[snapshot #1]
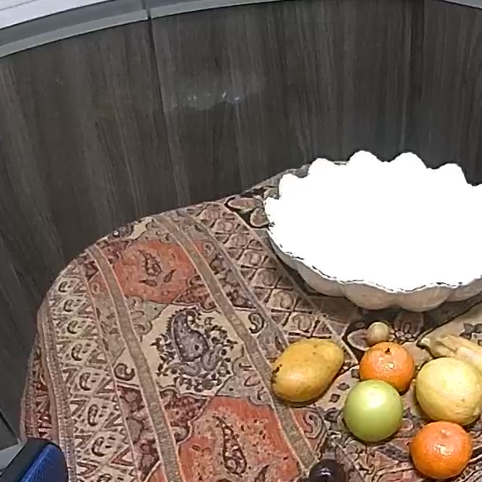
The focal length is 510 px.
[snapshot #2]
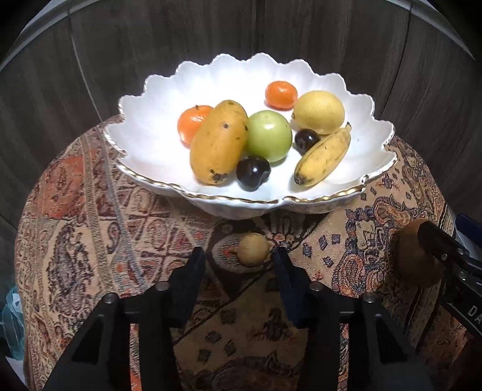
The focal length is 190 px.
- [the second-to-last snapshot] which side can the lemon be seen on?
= right
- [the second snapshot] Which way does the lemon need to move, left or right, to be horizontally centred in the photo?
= left
